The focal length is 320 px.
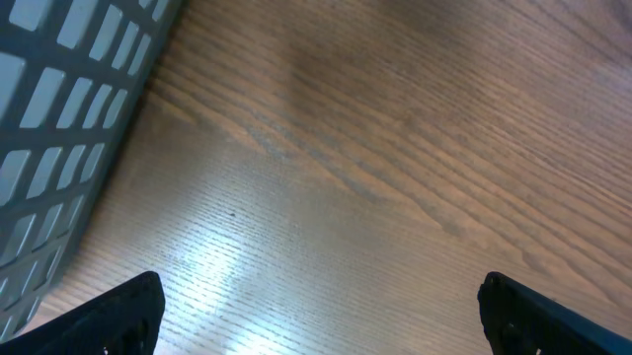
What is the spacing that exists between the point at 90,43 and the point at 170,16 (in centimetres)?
9.3

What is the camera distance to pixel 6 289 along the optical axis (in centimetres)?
16.2

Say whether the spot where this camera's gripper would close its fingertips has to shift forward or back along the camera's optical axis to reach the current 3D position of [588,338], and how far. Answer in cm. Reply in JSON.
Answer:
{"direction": "back", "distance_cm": 3.7}

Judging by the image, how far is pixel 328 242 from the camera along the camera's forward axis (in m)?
0.27

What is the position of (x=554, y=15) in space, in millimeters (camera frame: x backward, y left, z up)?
(-265, -197, 137)

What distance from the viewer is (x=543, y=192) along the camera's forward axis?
279mm

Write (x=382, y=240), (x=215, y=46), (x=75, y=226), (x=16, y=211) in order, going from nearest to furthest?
(x=16, y=211), (x=75, y=226), (x=215, y=46), (x=382, y=240)

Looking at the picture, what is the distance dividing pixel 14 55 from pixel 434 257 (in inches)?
11.27

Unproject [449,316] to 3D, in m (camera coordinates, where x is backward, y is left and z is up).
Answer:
(-0.284, -0.116, -0.123)

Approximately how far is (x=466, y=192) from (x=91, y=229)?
30.9 cm

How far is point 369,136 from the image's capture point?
0.860ft

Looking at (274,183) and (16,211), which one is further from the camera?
(274,183)

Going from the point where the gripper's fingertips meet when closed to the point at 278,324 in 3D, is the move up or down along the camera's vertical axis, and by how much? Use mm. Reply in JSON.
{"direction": "down", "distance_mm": 91}

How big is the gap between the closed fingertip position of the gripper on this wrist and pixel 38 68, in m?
0.13

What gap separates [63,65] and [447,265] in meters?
0.29

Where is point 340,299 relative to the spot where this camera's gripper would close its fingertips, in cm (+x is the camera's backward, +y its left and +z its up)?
(-17.9, -1.9, -7.0)

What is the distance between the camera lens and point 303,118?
0.841ft

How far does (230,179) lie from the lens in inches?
10.10

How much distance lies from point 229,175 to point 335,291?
13.2 cm

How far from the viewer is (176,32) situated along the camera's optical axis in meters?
0.24

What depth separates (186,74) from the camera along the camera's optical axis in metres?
0.25

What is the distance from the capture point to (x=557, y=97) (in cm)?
27.2

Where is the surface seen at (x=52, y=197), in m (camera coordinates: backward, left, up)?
(-0.167, 0.140, -0.010)

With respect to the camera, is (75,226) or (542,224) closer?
(75,226)

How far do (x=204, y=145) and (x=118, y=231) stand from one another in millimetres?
98

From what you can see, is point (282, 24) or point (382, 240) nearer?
point (282, 24)

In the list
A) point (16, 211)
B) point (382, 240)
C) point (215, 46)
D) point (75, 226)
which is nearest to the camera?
point (16, 211)
